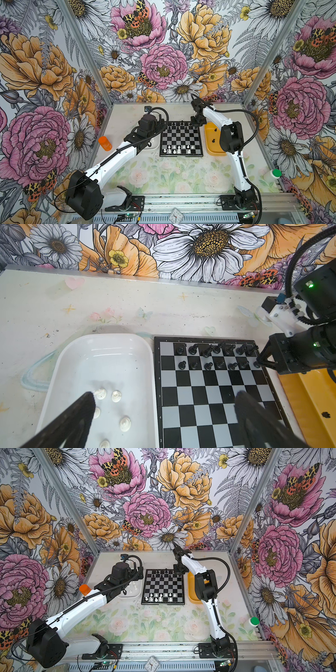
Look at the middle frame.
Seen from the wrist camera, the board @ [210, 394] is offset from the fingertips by 3.8 inches to the right.
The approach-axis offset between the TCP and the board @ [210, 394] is 5.6 inches.
